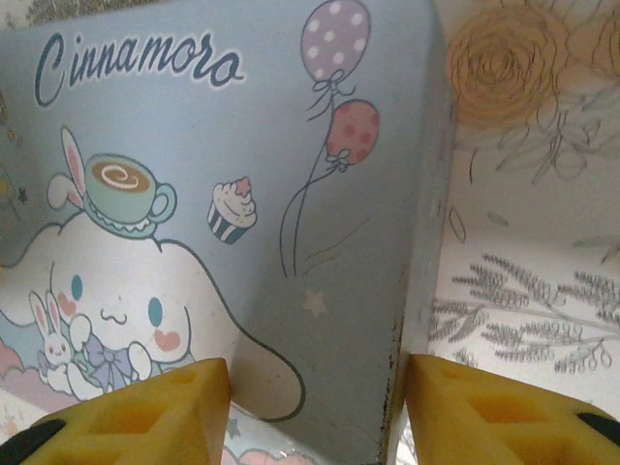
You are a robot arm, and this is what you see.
pixel column 352, row 76 camera distance - 0.076m
pixel column 512, row 207 distance from pixel column 352, row 76 - 0.086m
measured depth of pixel column 254, row 104 - 0.086m
pixel column 1, row 237 z-depth - 0.137m
depth reading for pixel column 250, row 239 - 0.089m
